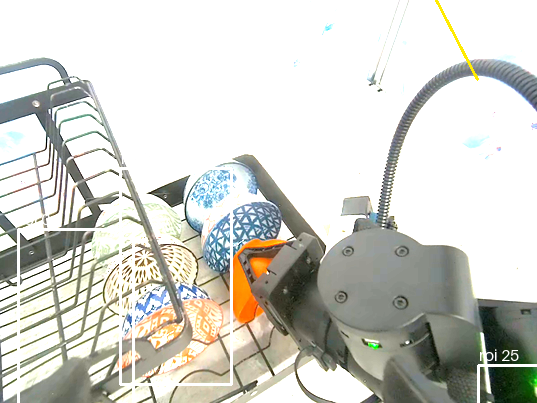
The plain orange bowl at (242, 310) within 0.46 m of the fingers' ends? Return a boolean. true
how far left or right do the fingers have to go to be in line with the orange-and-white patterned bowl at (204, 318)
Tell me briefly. Roughly 0.033 m left.
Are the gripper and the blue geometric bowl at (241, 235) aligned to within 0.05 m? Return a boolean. false
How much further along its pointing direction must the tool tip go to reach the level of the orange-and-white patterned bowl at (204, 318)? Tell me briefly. About 0.188 m.
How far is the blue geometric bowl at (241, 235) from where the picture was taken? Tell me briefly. Maybe 0.384 m.
